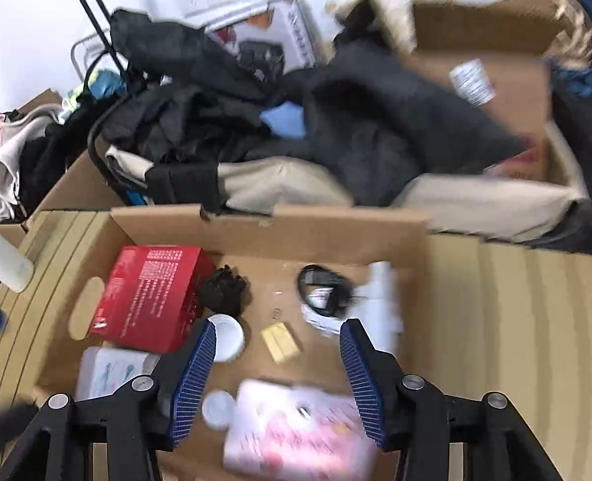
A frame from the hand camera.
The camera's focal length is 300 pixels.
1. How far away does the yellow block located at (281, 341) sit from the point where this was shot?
About 23.2 centimeters.
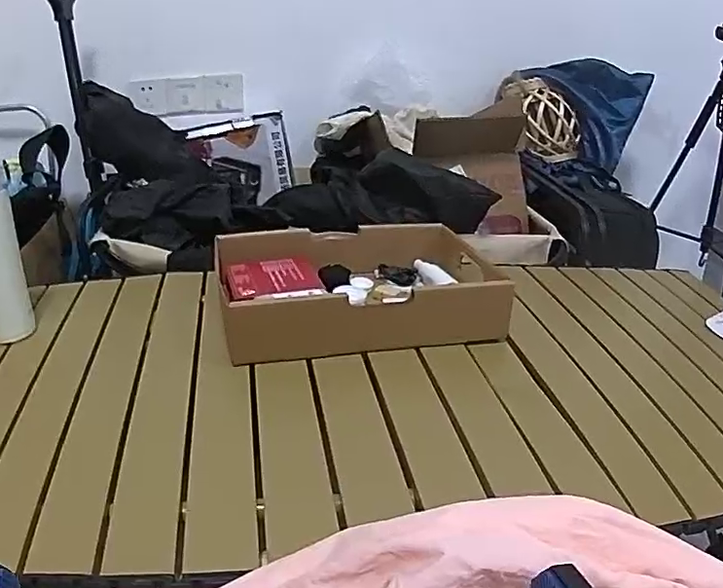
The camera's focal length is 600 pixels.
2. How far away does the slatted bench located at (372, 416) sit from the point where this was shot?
About 51.5 centimeters.
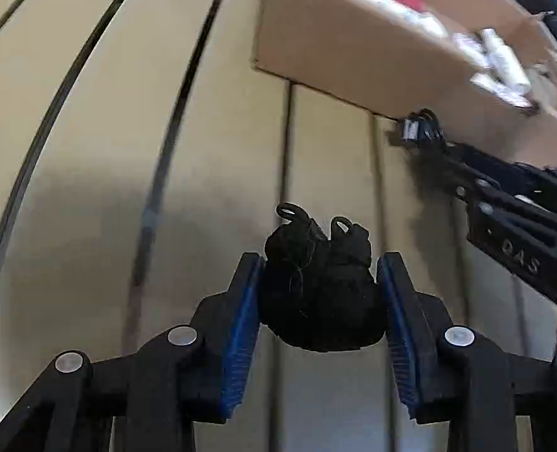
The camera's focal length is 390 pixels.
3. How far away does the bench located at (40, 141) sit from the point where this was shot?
About 14.1 centimeters.
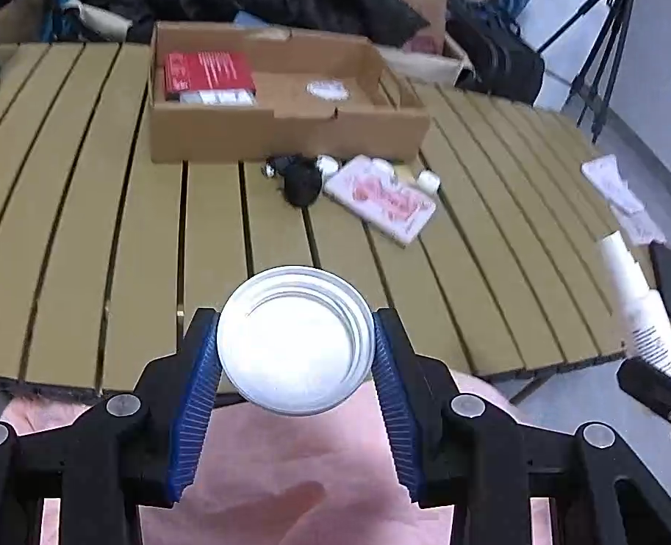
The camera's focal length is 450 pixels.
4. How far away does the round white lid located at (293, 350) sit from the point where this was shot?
About 11.3 centimeters.
